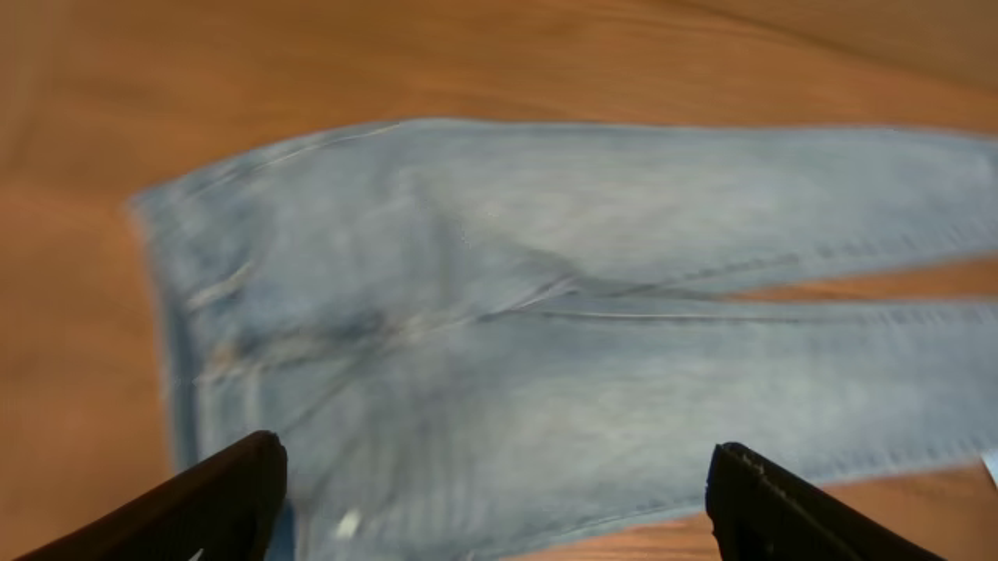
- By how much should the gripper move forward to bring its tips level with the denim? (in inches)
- Approx. 14.6 in.
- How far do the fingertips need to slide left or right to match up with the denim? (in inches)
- 2.1 in to the left.
